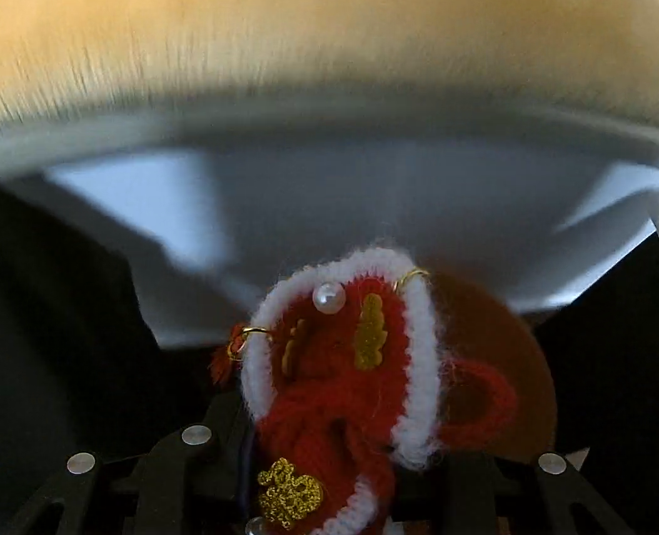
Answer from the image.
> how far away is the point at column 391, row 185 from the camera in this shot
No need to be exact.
Approx. 0.20 meters.
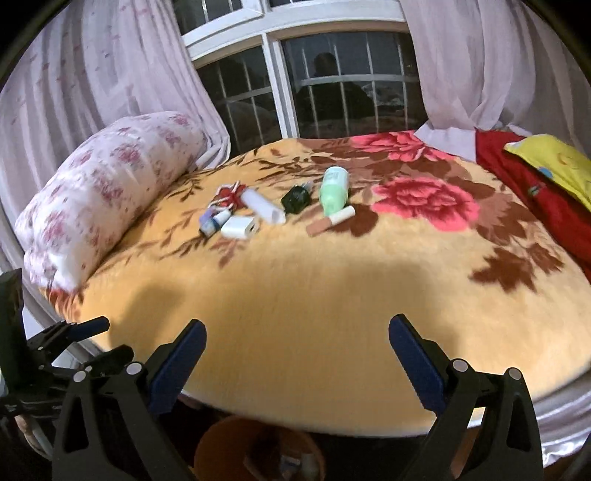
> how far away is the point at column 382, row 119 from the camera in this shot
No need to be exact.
Approx. 0.65 meters.
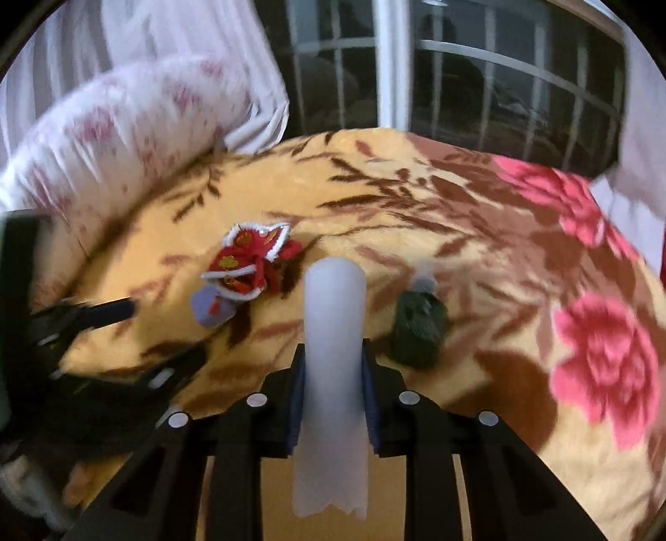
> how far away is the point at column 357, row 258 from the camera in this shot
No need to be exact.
Approx. 0.23 meters.
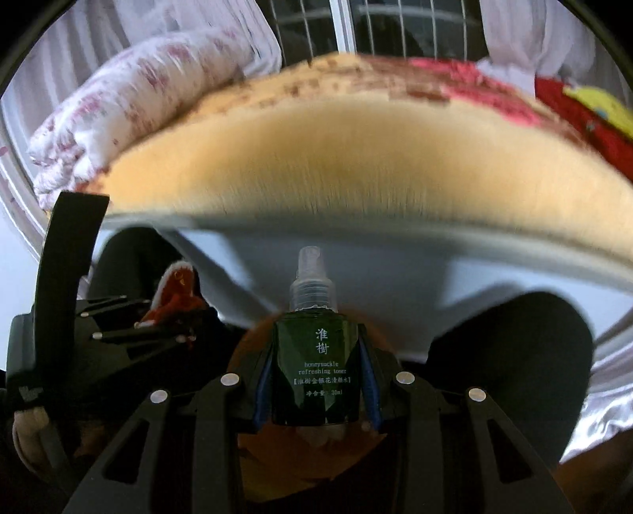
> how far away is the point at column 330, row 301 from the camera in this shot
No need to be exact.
Approx. 0.11 meters.
